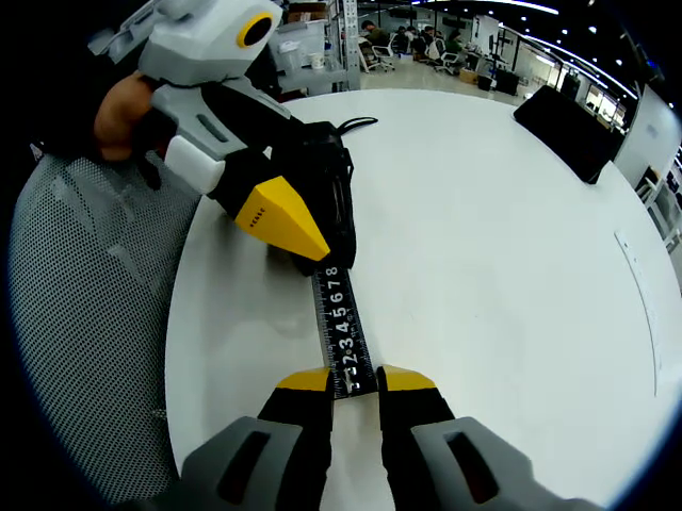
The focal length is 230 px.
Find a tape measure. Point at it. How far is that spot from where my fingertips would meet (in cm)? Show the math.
Where the fingertips would meet: at (356, 364), depth ~ 12.5 cm
Tape measure: at (344, 346), depth ~ 11.7 cm
Ahead = object depth - fingertip depth = 11.7 - 12.5 = -0.8 cm
Right of the fingertips ~ -0.7 cm
Down from the fingertips ~ -1.5 cm
Distance = sqrt(ahead**2 + right**2 + down**2) = sqrt((-0.8)**2 + (-0.7)**2 + (-1.5)**2) = 1.8 cm
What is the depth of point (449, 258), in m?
0.160
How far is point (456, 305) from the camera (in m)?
0.141
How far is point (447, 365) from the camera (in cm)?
12.1
